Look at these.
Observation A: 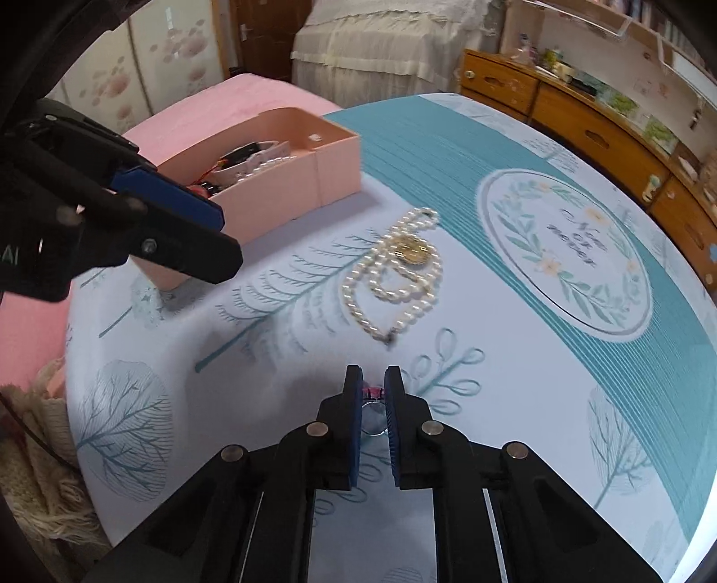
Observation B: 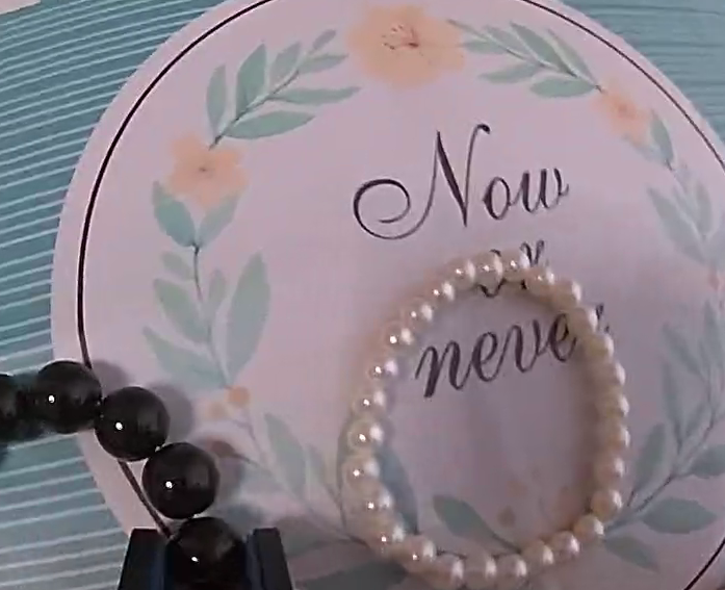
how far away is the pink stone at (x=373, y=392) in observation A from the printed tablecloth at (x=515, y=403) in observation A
7.7cm
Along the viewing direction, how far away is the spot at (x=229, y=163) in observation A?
22.5cm
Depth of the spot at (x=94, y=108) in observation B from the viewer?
15.7cm
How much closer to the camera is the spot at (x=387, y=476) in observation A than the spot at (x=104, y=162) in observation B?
4.6cm
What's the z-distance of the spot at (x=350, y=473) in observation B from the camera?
13.3cm
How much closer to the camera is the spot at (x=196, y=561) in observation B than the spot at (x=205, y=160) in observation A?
11.1cm
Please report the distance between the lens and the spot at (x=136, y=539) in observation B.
10.7cm
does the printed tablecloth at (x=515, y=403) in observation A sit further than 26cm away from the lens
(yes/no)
No
